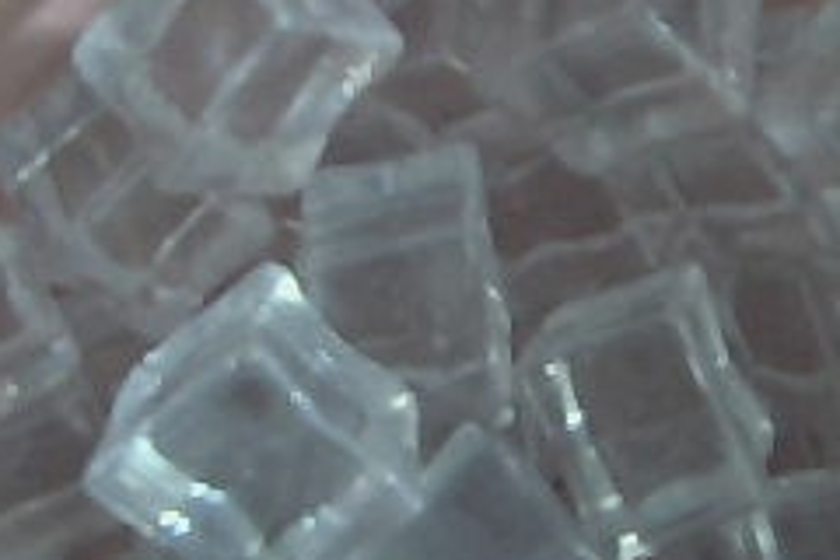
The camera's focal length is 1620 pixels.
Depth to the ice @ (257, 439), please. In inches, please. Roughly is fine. 7 in
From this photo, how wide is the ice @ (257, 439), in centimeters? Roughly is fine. 3 cm
